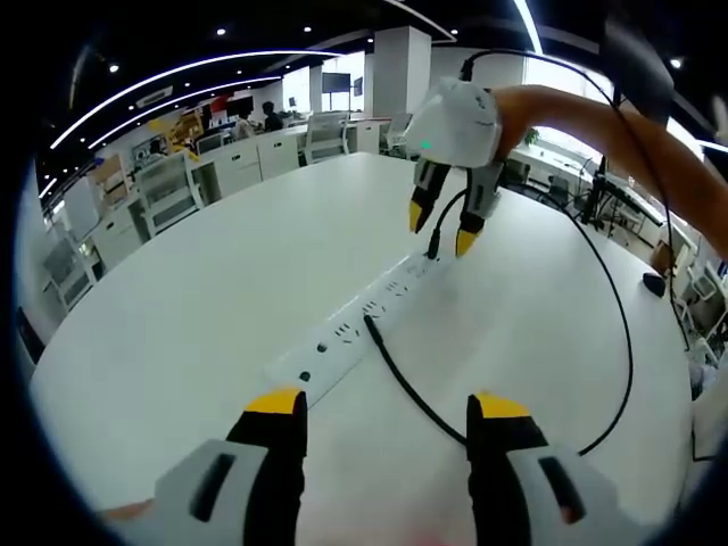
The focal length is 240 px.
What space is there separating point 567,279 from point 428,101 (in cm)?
34.7

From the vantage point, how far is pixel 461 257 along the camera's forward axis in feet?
1.128

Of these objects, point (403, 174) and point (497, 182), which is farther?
point (403, 174)

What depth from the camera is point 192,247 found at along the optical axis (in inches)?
14.70

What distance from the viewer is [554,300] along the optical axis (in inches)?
10.82

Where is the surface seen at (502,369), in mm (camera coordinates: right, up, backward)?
(124, -90, -206)

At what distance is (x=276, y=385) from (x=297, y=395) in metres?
0.121

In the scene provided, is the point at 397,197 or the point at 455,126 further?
the point at 397,197

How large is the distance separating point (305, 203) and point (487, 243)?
38.0 cm

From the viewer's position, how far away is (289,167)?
192.7cm

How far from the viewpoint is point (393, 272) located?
1.038 feet

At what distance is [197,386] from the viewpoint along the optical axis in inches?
7.04

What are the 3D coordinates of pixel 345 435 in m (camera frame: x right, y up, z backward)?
(-0.026, -0.125, -0.164)

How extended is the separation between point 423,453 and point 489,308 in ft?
0.600

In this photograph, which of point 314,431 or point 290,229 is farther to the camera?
point 290,229

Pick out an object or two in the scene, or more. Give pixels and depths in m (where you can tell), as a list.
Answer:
- white pillar (400, 68)
- long white power strip (360, 327): 0.249 m

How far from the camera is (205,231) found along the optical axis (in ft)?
1.383

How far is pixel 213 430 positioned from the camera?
148 mm
